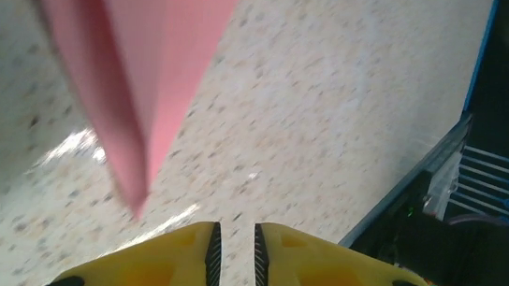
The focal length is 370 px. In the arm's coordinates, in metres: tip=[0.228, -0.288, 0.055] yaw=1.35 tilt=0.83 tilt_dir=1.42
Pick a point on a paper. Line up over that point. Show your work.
Paper: pixel (149, 21)
Going straight down, the gripper lands at: (129, 164)
Gap right in the image ≈ 0.014 m
Gap up in the image ≈ 0.046 m
Image right, in the arm's axes = (cos(yaw), sin(yaw)) = (cos(1.35), sin(1.35)) = (0.219, 0.976)
Image up, in the arm's axes = (-sin(yaw), cos(yaw)) = (-0.976, 0.219)
Move = gap right × image right + gap up × image up = 0.014 × (0.219, 0.976) + 0.046 × (-0.976, 0.219) = (-0.042, 0.024) m
Target = tip + move = (0.228, -0.288) + (-0.042, 0.024) = (0.186, -0.264) m
Distance to move = √((-0.042)² + 0.024²) = 0.048 m
Already lined up (within 0.02 m)? 0.048 ≥ 0.02, so no
